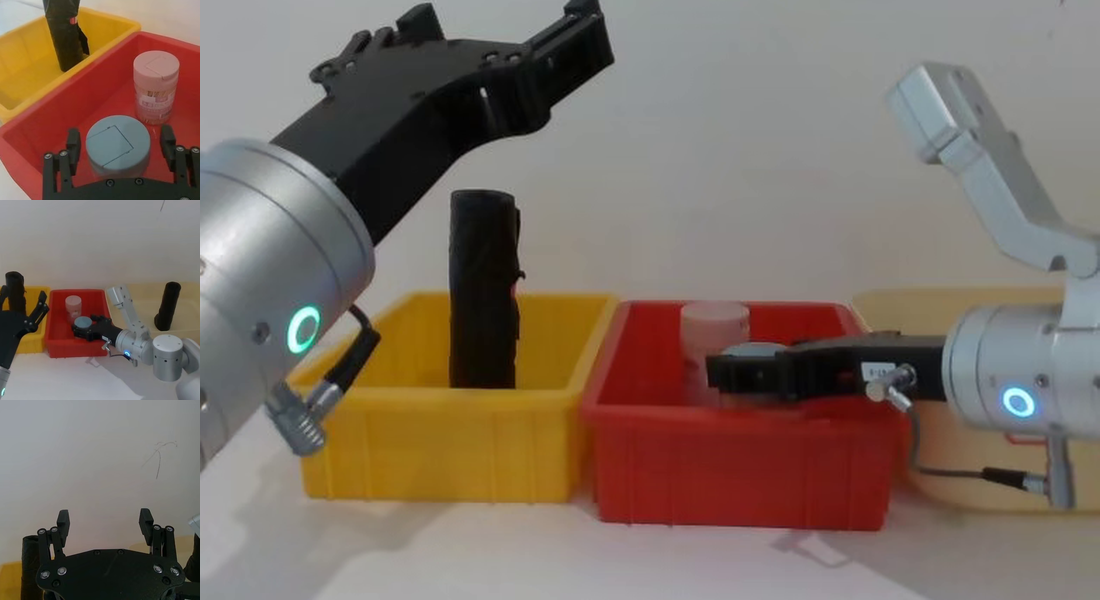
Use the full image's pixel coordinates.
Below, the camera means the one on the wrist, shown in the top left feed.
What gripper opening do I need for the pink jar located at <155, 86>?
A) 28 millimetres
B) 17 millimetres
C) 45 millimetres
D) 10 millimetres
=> C
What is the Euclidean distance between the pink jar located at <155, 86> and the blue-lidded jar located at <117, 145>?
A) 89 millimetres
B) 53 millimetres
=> A
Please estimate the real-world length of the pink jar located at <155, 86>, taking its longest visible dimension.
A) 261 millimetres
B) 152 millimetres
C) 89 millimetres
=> C
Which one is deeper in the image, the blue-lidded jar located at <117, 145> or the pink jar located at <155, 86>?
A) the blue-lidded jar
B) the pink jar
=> B
